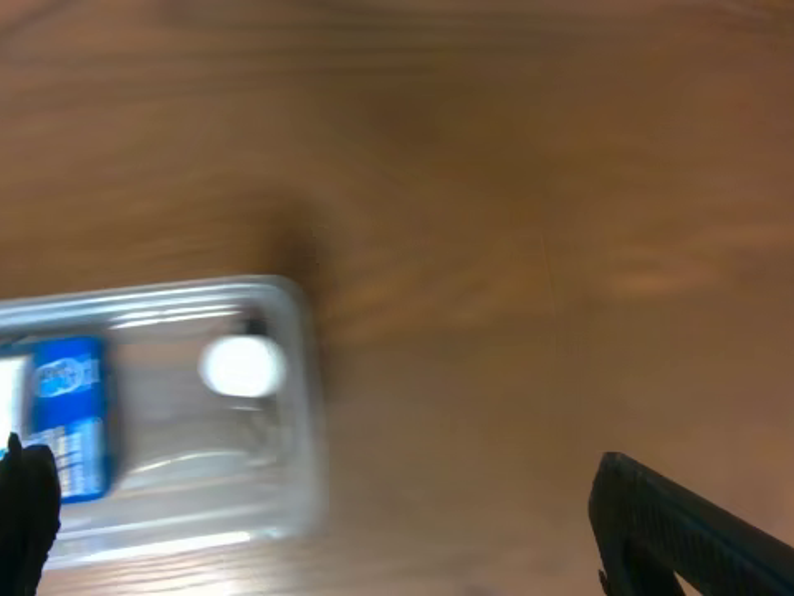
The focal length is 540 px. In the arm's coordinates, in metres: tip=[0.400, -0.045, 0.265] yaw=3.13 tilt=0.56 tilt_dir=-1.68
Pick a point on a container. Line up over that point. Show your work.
Container: at (290, 434)
Going straight down, the gripper lands at: (303, 396)
Offset right in the image ≈ -0.008 m
Offset up in the image ≈ -0.025 m
Image right, in the arm's axes = (cos(yaw), sin(yaw)) = (cos(3.13), sin(3.13)) = (-1.000, 0.012)
Image up, in the arm's axes = (-sin(yaw), cos(yaw)) = (-0.012, -1.000)
Move = offset right * image right + offset up * image up = -0.008 * (-1.000, 0.012) + (-0.025) * (-0.012, -1.000) = (0.008, 0.025) m
New position = tip + move = (0.400, -0.045) + (0.008, 0.025) = (0.408, -0.020) m
Length of the move = sqrt(0.008^2 + 0.025^2) = 0.026 m
Lined up before moving (within 0.02 m)? 0.026 >= 0.02, so no
